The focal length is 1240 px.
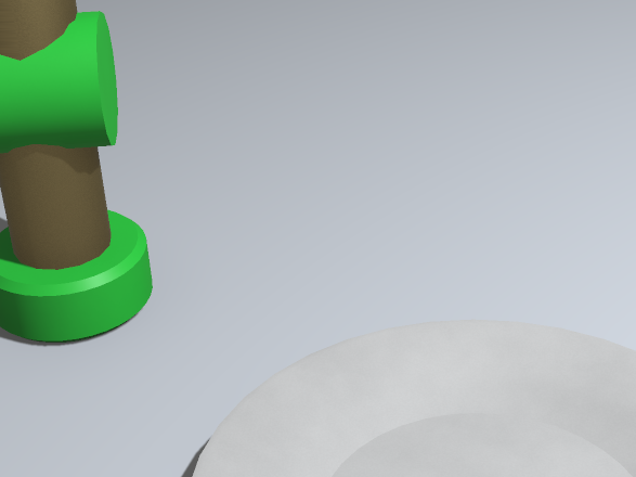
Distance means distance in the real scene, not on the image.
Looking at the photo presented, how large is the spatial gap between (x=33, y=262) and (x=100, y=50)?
0.383ft

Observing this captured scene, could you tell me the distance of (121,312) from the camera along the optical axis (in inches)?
24.78

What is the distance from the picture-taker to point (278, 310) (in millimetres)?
642

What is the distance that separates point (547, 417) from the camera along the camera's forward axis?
55.1cm

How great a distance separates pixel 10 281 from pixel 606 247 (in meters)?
0.318

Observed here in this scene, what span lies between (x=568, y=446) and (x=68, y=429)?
22.5cm

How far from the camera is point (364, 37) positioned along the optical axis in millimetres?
957

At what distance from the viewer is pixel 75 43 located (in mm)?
567

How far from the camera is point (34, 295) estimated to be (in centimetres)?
60.8

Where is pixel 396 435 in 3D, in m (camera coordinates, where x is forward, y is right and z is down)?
(0.547, 0.035, 0.087)

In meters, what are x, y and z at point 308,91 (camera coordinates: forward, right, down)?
(0.875, -0.007, -0.104)

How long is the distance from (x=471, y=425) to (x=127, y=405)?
0.161 metres

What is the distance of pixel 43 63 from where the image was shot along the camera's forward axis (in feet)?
1.851

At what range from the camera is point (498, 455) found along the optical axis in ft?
1.746

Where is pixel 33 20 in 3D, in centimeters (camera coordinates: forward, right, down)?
(55.8, -12.8, -9.8)

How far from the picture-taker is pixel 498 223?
707 millimetres
